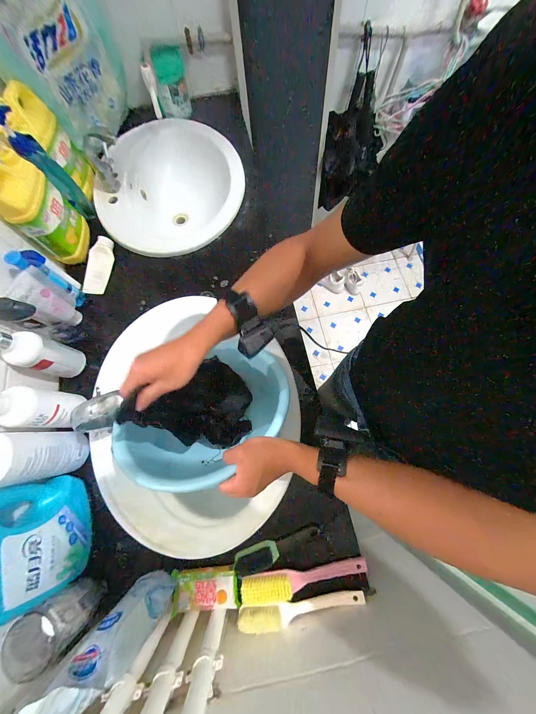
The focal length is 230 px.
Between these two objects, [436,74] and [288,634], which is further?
[436,74]

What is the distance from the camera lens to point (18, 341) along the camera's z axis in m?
0.43

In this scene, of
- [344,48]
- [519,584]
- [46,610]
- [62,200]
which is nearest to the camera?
[519,584]

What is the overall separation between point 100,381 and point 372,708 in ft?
2.24

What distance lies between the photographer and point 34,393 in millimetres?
433

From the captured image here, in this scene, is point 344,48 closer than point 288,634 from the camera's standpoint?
No

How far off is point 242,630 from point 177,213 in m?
1.12

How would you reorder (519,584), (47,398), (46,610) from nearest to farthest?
(519,584)
(46,610)
(47,398)

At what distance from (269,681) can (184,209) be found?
3.840 ft

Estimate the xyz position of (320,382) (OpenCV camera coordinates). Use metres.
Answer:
(0.294, 0.145, 1.323)

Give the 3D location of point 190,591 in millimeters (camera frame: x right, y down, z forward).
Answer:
(-133, 403, 403)

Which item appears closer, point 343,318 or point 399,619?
point 399,619

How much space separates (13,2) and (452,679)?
4.470 ft

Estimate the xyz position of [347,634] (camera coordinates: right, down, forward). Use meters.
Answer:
(0.123, 0.428, 0.361)

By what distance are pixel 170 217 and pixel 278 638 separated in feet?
3.65

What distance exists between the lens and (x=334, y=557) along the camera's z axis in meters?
0.43

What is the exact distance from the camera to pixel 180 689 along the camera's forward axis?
12.26 inches

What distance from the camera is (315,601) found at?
0.41 metres

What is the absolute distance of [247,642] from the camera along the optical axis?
0.37m

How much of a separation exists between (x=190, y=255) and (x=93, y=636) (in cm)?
74.6

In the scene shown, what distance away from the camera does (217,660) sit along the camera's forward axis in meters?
0.32

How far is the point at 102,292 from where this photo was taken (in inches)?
24.88

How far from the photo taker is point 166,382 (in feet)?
1.01
